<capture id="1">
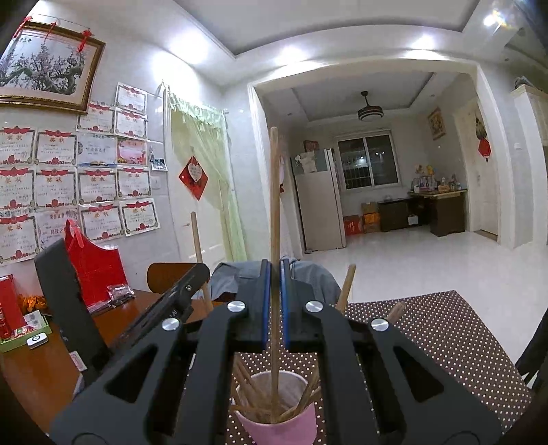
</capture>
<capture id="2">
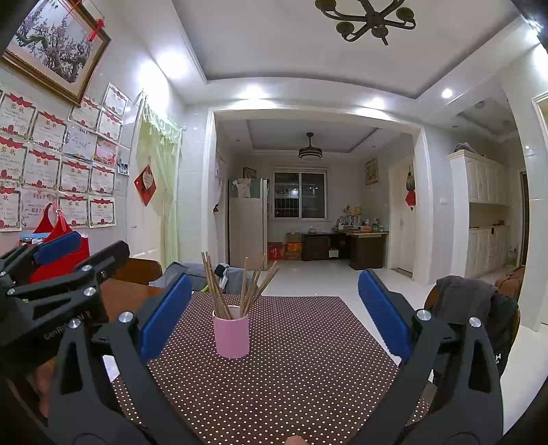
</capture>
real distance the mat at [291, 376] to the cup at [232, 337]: 0.15 meters
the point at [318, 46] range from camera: 1.54 meters
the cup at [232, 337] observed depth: 0.40 meters
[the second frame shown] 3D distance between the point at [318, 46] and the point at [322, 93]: 0.76 meters
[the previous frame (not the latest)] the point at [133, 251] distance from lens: 1.05 meters
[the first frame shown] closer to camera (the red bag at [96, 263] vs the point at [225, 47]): the red bag at [96, 263]
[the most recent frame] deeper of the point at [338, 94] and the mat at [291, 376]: the point at [338, 94]
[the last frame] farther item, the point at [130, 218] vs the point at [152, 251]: the point at [152, 251]
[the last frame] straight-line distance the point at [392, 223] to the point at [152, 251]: 3.76 meters
